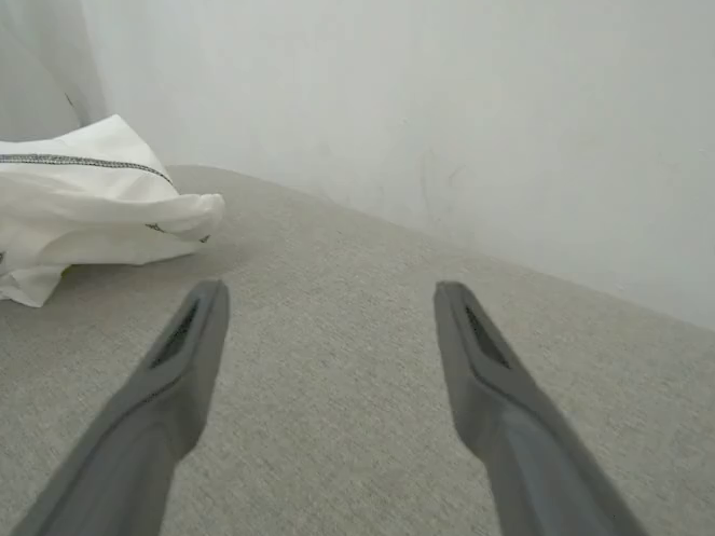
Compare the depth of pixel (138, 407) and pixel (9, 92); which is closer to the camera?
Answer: pixel (138, 407)
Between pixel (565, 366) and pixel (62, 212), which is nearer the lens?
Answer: pixel (565, 366)
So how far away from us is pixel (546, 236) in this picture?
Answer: 49.6 cm
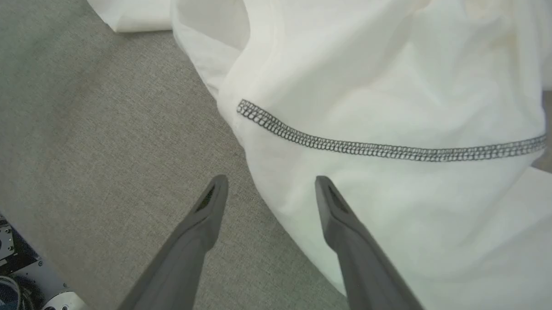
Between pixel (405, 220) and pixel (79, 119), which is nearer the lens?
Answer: pixel (405, 220)
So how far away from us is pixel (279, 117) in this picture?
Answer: 15.4 cm
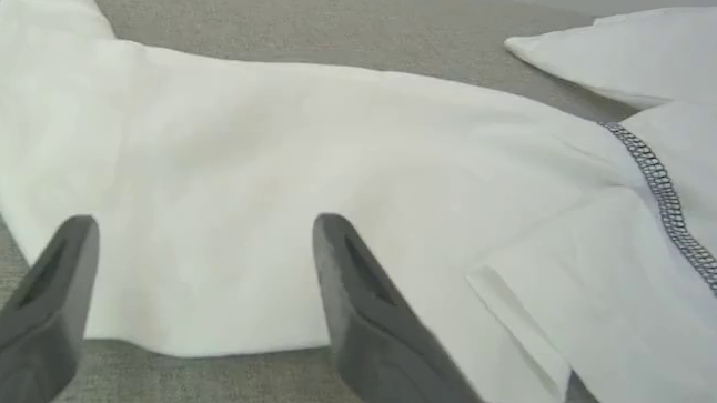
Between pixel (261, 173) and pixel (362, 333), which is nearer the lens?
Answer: pixel (362, 333)
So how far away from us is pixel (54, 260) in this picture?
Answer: 8.5 cm
